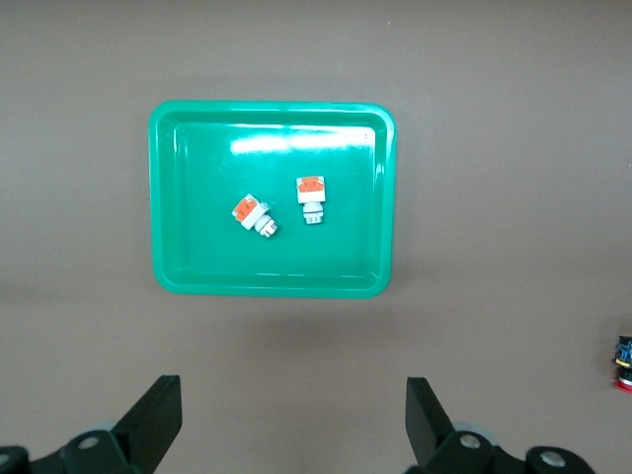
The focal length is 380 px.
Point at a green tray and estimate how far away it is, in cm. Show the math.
Pixel: (215, 152)
Opposite edges: (150, 197), (393, 201)
Size in the image = sqrt((393 - 150)**2 + (201 - 197)**2) = 243 px
True size ~ 33.1 cm
Distance from the camera = focal length * true size / size in the image = 380 * 33.1 / 243 = 51.8 cm
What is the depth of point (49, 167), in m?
0.546
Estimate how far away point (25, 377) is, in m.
0.589
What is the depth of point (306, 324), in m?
0.568
